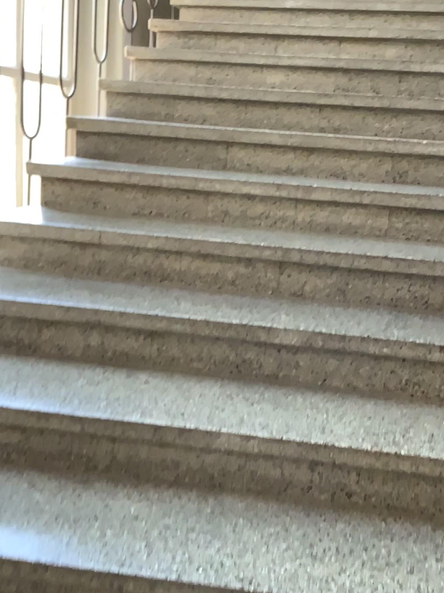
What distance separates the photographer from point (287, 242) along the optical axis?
211cm

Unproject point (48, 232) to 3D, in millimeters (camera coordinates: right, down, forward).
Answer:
(-546, -200, 2218)

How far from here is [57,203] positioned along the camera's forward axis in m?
2.47

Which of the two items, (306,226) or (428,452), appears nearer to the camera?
(428,452)

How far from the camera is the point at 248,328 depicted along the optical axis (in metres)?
1.85

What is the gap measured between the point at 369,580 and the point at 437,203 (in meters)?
1.30

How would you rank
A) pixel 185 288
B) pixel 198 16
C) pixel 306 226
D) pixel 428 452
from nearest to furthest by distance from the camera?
1. pixel 428 452
2. pixel 185 288
3. pixel 306 226
4. pixel 198 16

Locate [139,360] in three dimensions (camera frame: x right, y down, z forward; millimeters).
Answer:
(-220, 172, 1904)

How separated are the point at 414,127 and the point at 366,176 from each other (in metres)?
0.36

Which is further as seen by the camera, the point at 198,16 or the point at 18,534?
the point at 198,16

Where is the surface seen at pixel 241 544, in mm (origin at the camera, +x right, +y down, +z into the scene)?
(39, 492, 1421)

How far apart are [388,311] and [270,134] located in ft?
3.27

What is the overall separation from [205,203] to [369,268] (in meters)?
0.64

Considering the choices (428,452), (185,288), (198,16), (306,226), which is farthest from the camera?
(198,16)

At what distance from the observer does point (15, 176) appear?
322 centimetres

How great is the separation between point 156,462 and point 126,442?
0.08m

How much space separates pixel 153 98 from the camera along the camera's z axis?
3065 millimetres

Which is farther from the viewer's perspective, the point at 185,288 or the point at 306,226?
the point at 306,226

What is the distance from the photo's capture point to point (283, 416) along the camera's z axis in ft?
5.37

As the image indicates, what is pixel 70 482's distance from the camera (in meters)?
1.62

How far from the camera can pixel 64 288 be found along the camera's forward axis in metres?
2.11

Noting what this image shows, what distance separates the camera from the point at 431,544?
1443 millimetres

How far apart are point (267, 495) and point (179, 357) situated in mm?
459
